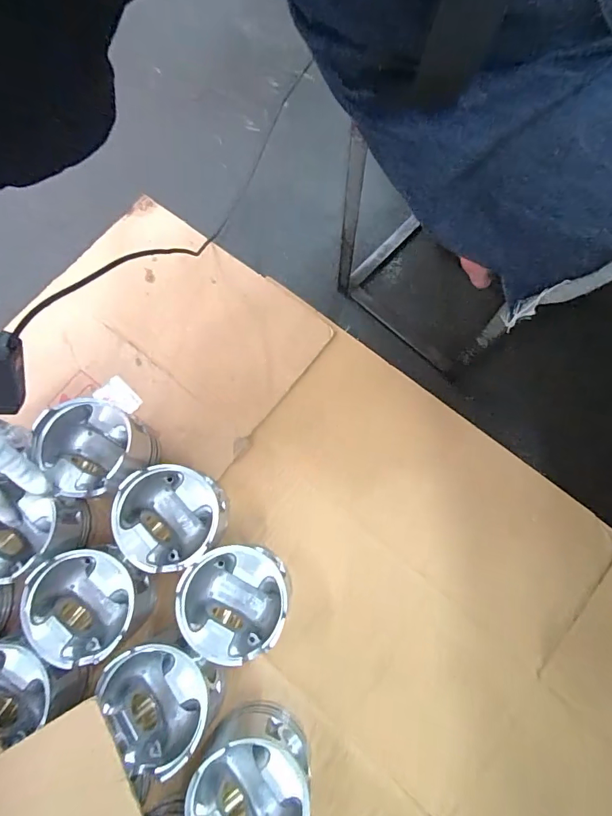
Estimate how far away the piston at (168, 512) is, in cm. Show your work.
Opposite edges: (110, 519), (226, 519)
Physical size ≈ 13.5 cm
Size in pixels = 226 − 110 = 116 px
Focal length ≈ 430 px
Distance from the camera = focal length × physical size ÷ size in pixels = 430 × 13.5 ÷ 116 = 50.0 cm
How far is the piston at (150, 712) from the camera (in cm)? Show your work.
Opposite edges: (161, 643), (161, 782)
Physical size ≈ 14.5 cm
Size in pixels = 782 − 643 = 139 px
Distance from the camera = focal length × physical size ÷ size in pixels = 430 × 14.5 ÷ 139 = 44.9 cm
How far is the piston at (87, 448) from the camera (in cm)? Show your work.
Opposite edges: (31, 448), (158, 448)
Physical size ≈ 15.5 cm
Size in pixels = 158 − 31 = 127 px
Distance from the camera = focal length × physical size ÷ size in pixels = 430 × 15.5 ÷ 127 = 52.5 cm
